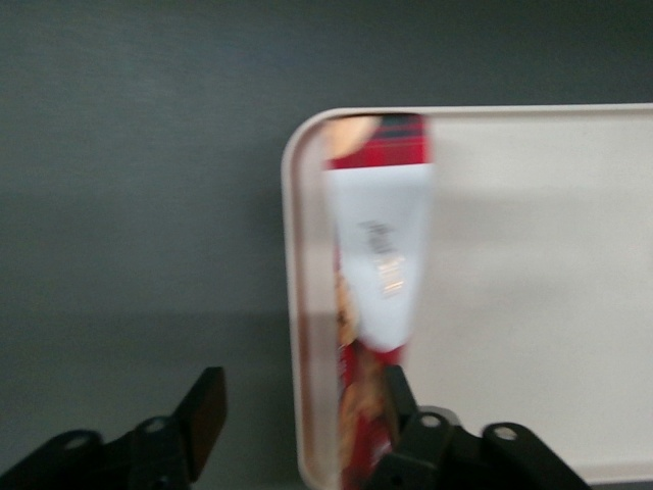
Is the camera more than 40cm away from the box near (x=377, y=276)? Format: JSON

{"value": false}

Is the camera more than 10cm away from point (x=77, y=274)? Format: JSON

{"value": true}

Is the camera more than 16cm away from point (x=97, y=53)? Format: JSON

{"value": true}

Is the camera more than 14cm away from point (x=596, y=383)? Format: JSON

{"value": true}

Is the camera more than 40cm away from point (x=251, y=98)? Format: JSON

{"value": false}

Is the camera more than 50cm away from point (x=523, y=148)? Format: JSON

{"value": false}

